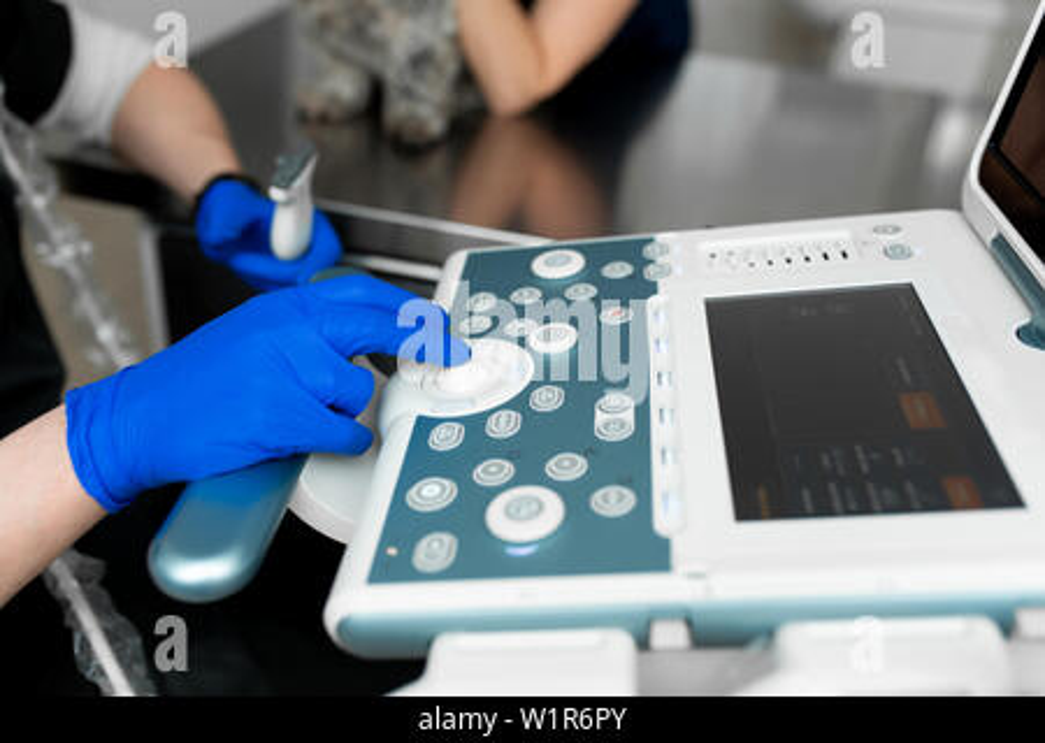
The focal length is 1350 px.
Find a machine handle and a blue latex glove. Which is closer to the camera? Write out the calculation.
Machine handle: pixel (221, 532), depth ≈ 59.0 cm
Blue latex glove: pixel (251, 388), depth ≈ 66.2 cm
Comparison: 59.0 < 66.2
Closer to the camera: machine handle
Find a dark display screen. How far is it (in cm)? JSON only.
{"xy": [846, 409], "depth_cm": 59.6}
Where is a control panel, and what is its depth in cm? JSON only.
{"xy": [532, 423], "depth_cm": 61.9}
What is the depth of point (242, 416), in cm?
65.0
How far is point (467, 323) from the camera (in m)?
0.698
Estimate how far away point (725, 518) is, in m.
0.548
